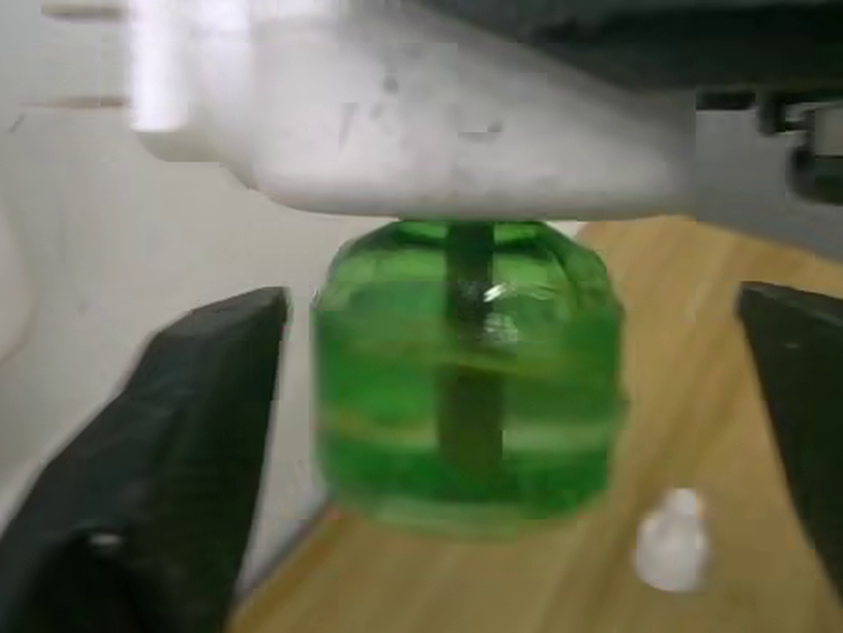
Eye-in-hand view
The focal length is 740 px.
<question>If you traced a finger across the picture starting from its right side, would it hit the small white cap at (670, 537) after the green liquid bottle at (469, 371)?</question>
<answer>no</answer>
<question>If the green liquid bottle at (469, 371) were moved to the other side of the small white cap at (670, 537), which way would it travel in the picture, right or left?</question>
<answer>right</answer>
